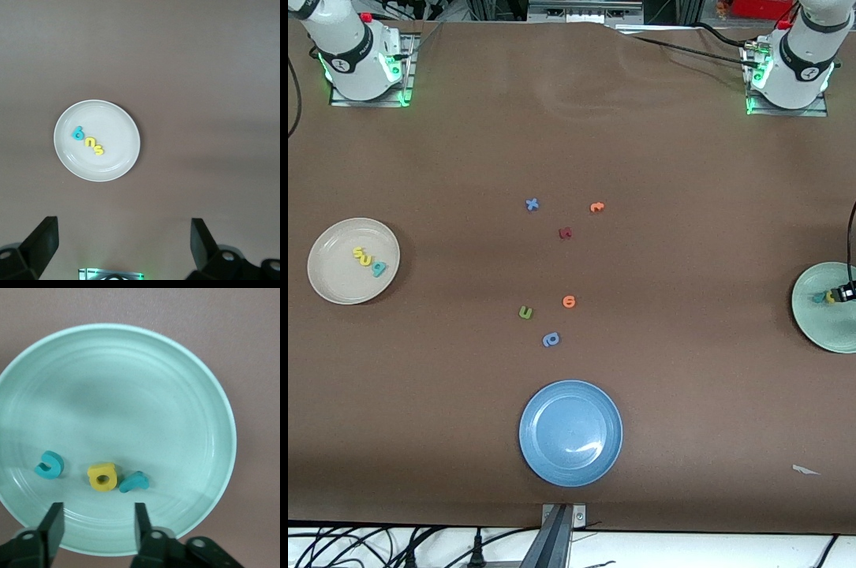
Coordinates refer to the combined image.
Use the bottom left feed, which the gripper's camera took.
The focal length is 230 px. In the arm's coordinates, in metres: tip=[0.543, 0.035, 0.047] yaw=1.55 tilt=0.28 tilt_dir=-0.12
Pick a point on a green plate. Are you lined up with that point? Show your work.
Green plate: at (111, 388)
Spot straight below the gripper: (102, 477)
Error right in the picture ≈ 0.009 m
Error up in the picture ≈ 0.079 m
Picture right, in the arm's axes = (cos(yaw), sin(yaw)) = (cos(1.55), sin(1.55)) = (0.021, 1.000)
Picture up, in the arm's axes = (-sin(yaw), cos(yaw)) = (-1.000, 0.021)
Move = error right × picture right + error up × picture up = 0.009 × (0.021, 1.000) + 0.079 × (-1.000, 0.021) = (-0.079, 0.011) m
Target = tip + move = (0.543, 0.035) + (-0.079, 0.011) = (0.464, 0.046) m
Distance to move = √((-0.079)² + 0.011²) = 0.080 m
Lined up (within 0.02 m)? 0.080 ≥ 0.02, so no
